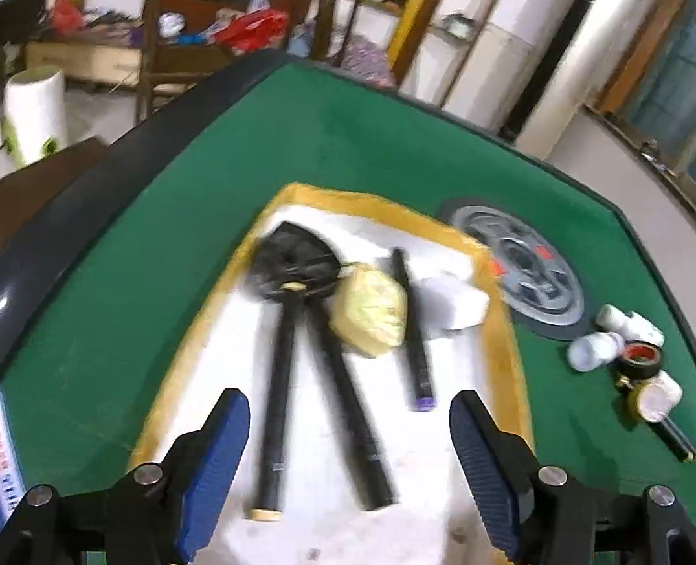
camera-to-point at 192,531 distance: 6.3 centimetres
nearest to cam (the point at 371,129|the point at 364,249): the point at 364,249
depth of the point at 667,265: 117.6 centimetres
